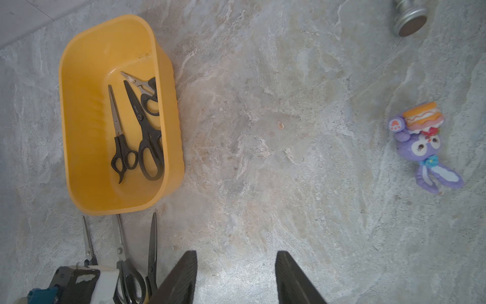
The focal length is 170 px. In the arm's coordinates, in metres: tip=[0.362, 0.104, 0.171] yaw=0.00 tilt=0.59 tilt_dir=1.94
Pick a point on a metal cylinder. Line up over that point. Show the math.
Metal cylinder: at (410, 15)
Going straight down, the gripper lands at: (262, 207)
Error right in the picture ≈ 0.172 m
Error up in the picture ≈ 0.213 m
Picture right, in the arm's axes = (cos(yaw), sin(yaw)) = (cos(0.00), sin(0.00)) = (1.000, 0.000)
Picture up, in the arm's axes = (-sin(yaw), cos(yaw)) = (0.000, 1.000)
Move = error right * picture right + error up * picture up = 0.172 * (1.000, 0.000) + 0.213 * (0.000, 1.000) = (0.172, 0.213) m
Target = tip + move = (0.362, 0.104) + (0.172, 0.213) = (0.534, 0.317) m
Length of the move = sqrt(0.172^2 + 0.213^2) = 0.274 m
Lined up before moving (within 0.02 m)? 0.274 >= 0.02, so no
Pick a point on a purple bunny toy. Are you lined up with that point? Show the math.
Purple bunny toy: at (423, 147)
Going straight down, the gripper lands at: (262, 207)
Error right in the picture ≈ 0.178 m
Error up in the picture ≈ 0.073 m
Picture right, in the arm's axes = (cos(yaw), sin(yaw)) = (cos(0.00), sin(0.00)) = (1.000, 0.000)
Picture up, in the arm's axes = (-sin(yaw), cos(yaw)) = (0.000, 1.000)
Move = error right * picture right + error up * picture up = 0.178 * (1.000, 0.000) + 0.073 * (0.000, 1.000) = (0.178, 0.073) m
Target = tip + move = (0.362, 0.104) + (0.178, 0.073) = (0.540, 0.177) m
Length of the move = sqrt(0.178^2 + 0.073^2) = 0.192 m
Lined up (within 0.02 m)? 0.192 >= 0.02, so no
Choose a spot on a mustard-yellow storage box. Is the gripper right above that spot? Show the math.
Mustard-yellow storage box: at (86, 105)
Going straight down, the gripper lands at: (262, 207)
Error right in the picture ≈ -0.285 m
Error up in the picture ≈ 0.151 m
Picture right, in the arm's axes = (cos(yaw), sin(yaw)) = (cos(0.00), sin(0.00)) = (1.000, 0.000)
Picture up, in the arm's axes = (-sin(yaw), cos(yaw)) = (0.000, 1.000)
Move = error right * picture right + error up * picture up = -0.285 * (1.000, 0.000) + 0.151 * (0.000, 1.000) = (-0.285, 0.151) m
Target = tip + move = (0.362, 0.104) + (-0.285, 0.151) = (0.077, 0.255) m
Length of the move = sqrt((-0.285)^2 + 0.151^2) = 0.323 m
Lined up (within 0.02 m)? 0.323 >= 0.02, so no
